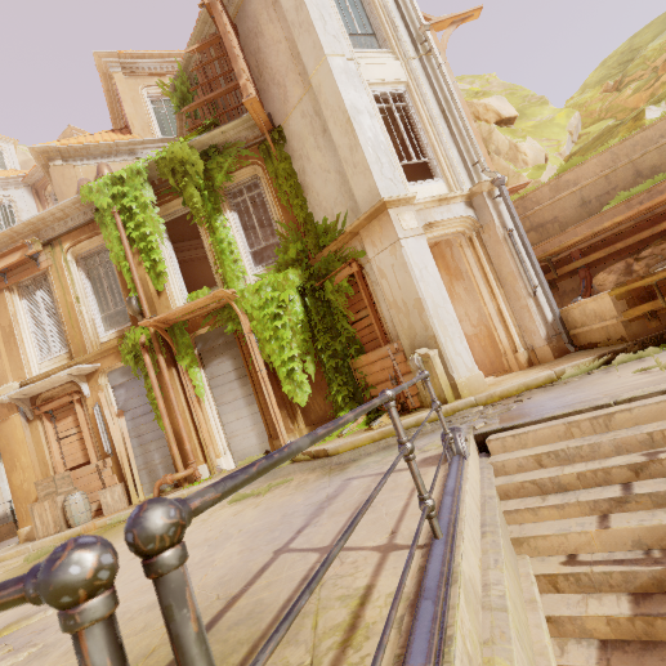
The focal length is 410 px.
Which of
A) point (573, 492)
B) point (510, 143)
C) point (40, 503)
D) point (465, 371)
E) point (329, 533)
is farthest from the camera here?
point (510, 143)

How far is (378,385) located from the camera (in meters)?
10.1

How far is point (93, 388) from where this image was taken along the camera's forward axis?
12204 mm

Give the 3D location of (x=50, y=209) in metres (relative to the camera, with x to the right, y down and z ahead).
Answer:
(-8.34, -3.64, 12.33)

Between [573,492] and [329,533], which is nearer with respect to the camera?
[329,533]

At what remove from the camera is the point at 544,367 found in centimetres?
861

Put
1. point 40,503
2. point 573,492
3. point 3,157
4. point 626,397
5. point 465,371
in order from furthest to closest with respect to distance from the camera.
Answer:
point 3,157, point 40,503, point 465,371, point 626,397, point 573,492

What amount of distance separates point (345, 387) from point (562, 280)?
21.4 feet

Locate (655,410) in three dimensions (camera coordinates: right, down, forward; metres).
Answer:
(3.37, 0.81, 4.28)

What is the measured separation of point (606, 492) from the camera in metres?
3.90

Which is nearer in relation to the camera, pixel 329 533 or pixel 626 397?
pixel 329 533

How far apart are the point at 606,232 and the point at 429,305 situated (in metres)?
5.24

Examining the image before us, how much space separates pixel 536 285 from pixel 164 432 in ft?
34.8

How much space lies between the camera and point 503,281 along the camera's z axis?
10027mm

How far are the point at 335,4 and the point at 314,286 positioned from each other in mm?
7078

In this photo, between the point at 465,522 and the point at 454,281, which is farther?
the point at 454,281

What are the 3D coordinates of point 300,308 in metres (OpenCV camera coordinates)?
(-0.86, -0.64, 11.08)

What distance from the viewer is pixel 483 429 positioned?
5.63 m

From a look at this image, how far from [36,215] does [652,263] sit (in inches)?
640

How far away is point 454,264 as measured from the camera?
11589mm

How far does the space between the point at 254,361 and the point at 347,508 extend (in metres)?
7.47

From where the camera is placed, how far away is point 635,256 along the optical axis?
939cm

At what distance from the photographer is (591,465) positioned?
166 inches
